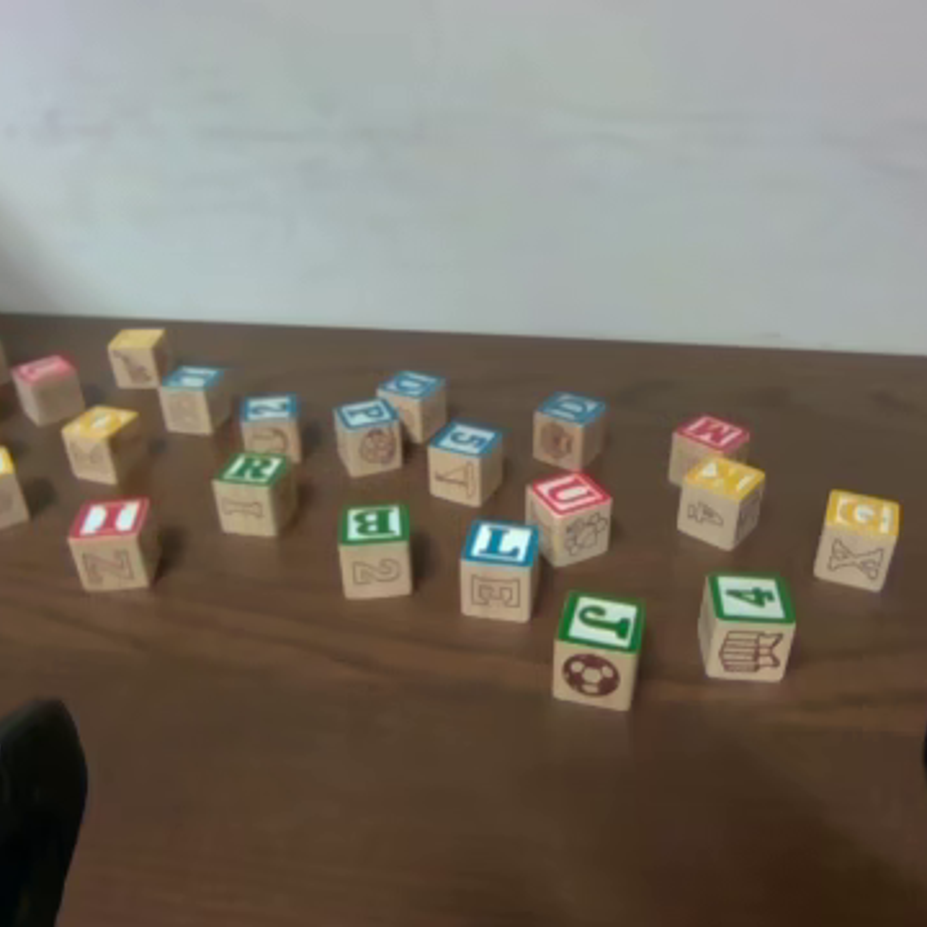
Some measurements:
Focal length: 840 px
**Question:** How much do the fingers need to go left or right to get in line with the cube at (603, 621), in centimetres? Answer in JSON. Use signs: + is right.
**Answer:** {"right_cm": 4.4}

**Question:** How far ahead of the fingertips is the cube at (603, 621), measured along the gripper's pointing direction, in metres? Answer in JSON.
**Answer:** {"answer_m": 0.190}

